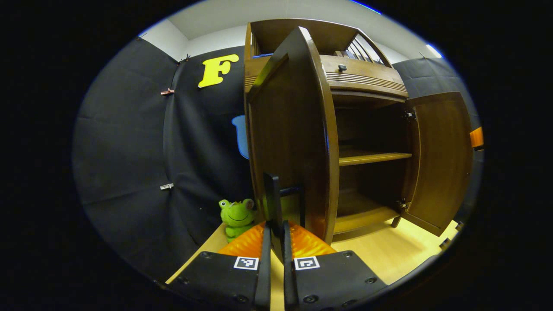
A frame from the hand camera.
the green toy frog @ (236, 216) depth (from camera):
18.6 inches
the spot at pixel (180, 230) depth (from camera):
26.7 inches
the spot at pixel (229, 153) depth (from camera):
30.8 inches
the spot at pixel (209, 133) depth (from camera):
29.8 inches
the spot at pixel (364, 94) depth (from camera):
12.0 inches
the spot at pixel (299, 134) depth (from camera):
5.4 inches
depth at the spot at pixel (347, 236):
16.8 inches
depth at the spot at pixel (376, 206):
18.8 inches
